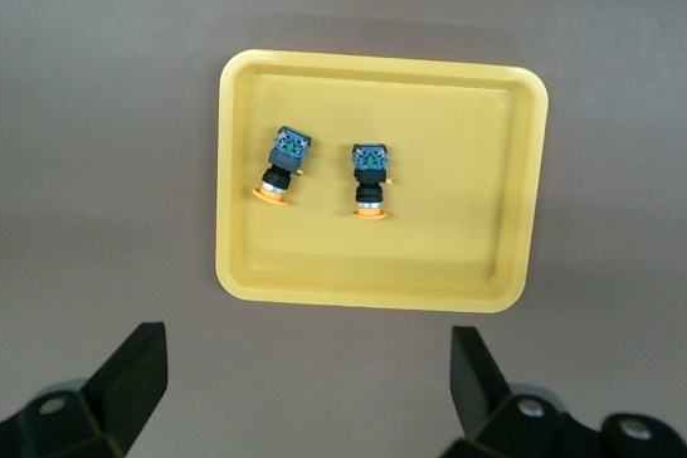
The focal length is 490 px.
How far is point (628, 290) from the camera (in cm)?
55.5
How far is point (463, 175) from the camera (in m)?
0.533
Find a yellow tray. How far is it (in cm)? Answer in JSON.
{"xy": [459, 126], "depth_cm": 52.4}
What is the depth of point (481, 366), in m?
0.122
